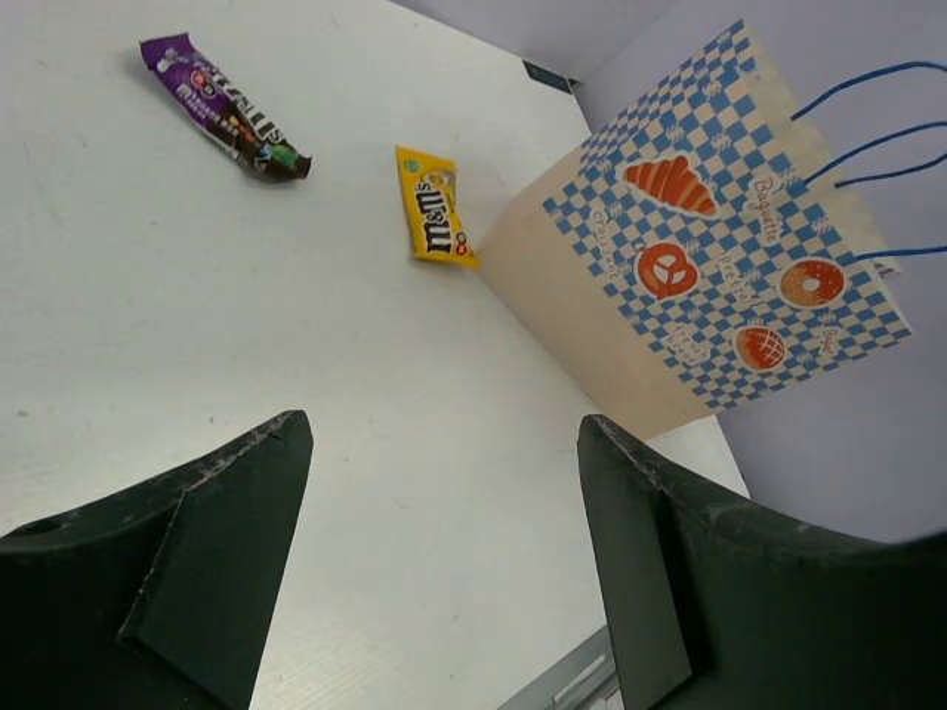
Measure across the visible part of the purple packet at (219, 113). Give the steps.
True size ≈ 4.1 cm
Edge pixels: (203, 130), (241, 92)
Size in pixels = √((241 - 203)² + (130 - 92)²) = 54 px
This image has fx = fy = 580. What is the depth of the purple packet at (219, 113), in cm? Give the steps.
Depth = focal length × true size / size in pixels = 580 × 4.1 / 54 = 44.0 cm
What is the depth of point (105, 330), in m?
0.34
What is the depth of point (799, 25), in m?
0.74
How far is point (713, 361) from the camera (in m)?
0.54
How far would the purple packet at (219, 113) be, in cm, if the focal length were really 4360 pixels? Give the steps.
Depth = focal length × true size / size in pixels = 4360 × 4.1 / 54 = 331.0 cm
